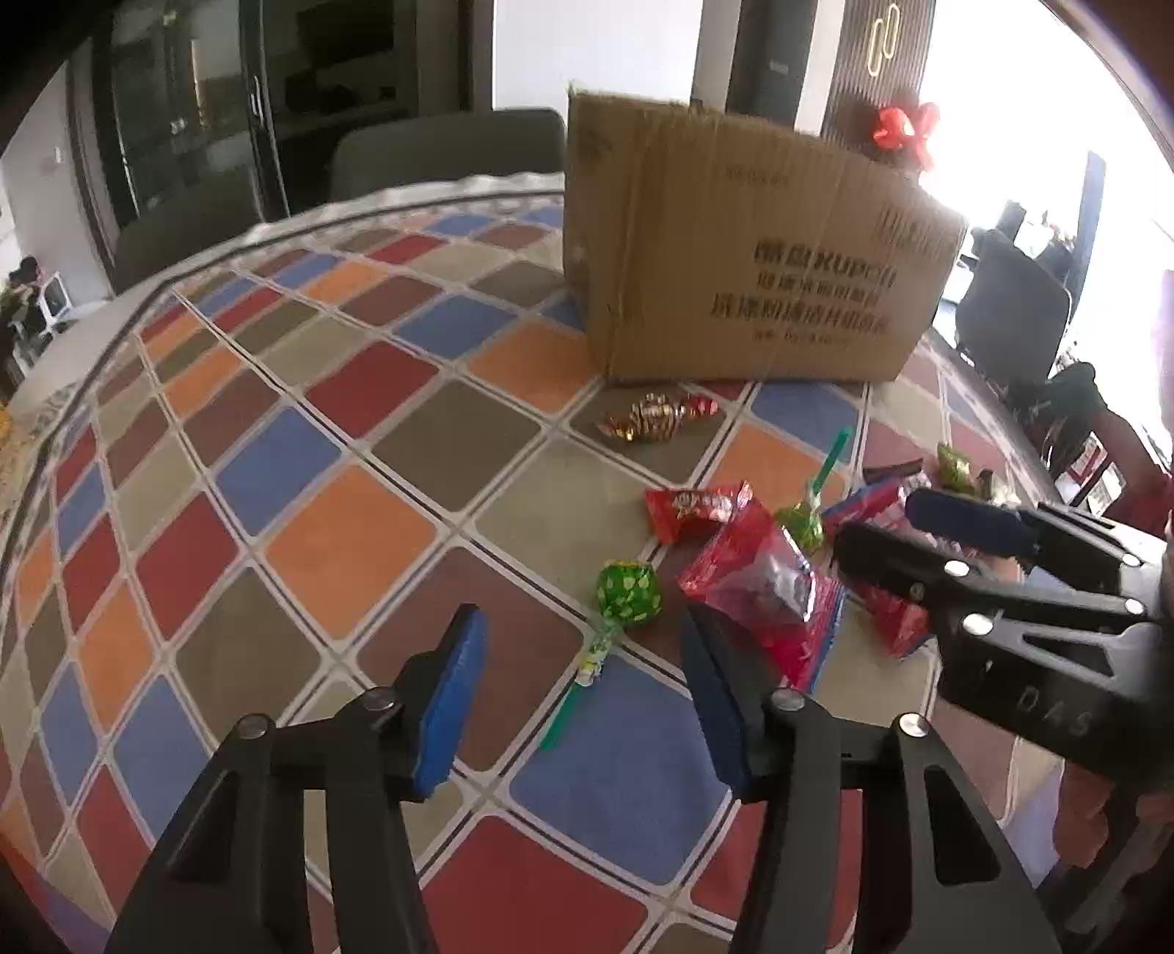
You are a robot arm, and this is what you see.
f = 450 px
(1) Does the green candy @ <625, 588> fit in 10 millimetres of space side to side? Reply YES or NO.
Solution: NO
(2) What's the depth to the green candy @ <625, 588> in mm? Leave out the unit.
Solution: 155
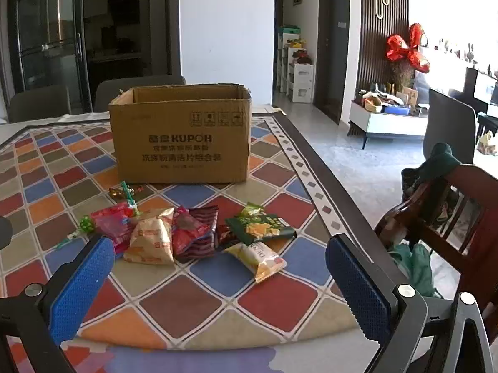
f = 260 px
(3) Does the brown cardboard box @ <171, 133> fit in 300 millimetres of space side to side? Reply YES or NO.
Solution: YES
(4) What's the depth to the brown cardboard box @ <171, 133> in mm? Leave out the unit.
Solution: 401
